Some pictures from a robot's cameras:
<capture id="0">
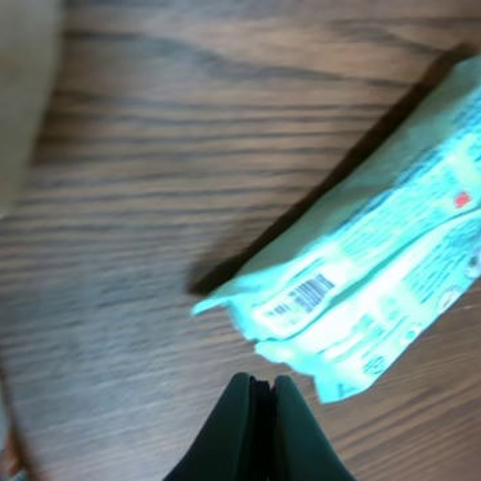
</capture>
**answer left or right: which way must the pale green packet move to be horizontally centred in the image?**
left

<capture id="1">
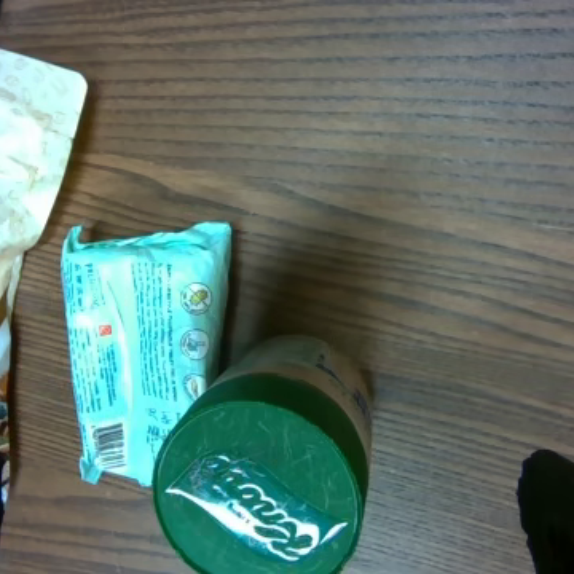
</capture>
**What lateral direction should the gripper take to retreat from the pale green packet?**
right

